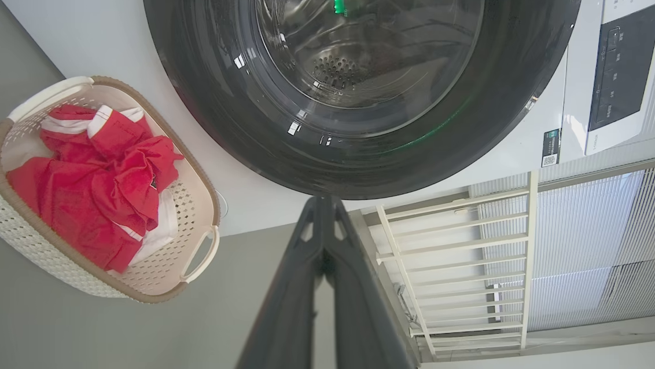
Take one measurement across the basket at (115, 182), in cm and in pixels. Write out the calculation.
Actual size ≈ 25.3 cm
Edges: (35, 263), (170, 128)
Size in pixels = √((170 - 35)² + (263 - 128)²) = 191 px
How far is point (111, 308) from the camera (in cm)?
42.9
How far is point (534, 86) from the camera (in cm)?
33.2
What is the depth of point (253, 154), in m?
0.451
